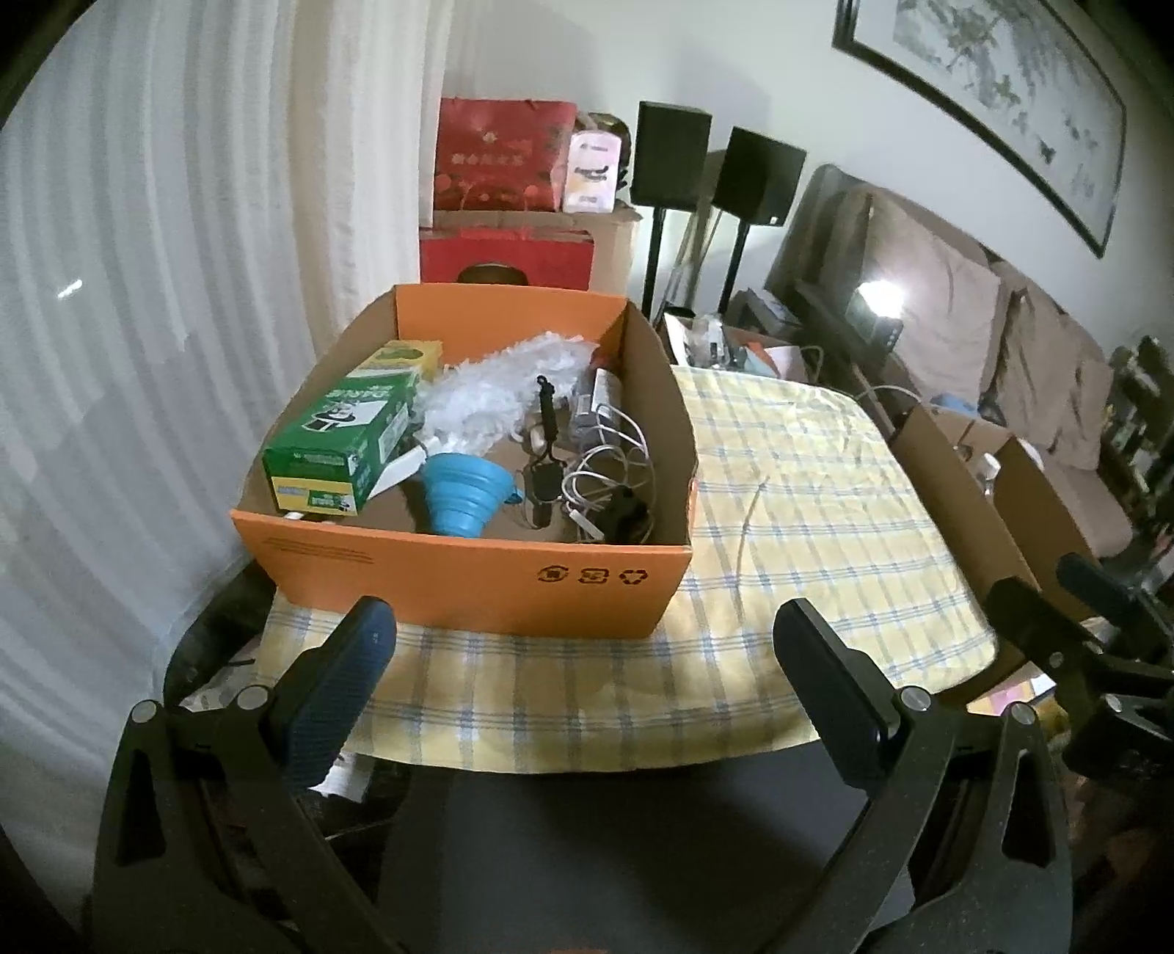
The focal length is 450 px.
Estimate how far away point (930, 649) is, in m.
0.261
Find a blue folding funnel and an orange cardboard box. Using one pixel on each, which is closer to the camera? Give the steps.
Blue folding funnel: pixel (467, 488), depth ~ 27.4 cm
Orange cardboard box: pixel (515, 581), depth ~ 20.8 cm
Depths: 20.8 < 27.4
Closer: orange cardboard box
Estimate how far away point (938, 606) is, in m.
0.293
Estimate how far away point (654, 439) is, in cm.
31.9
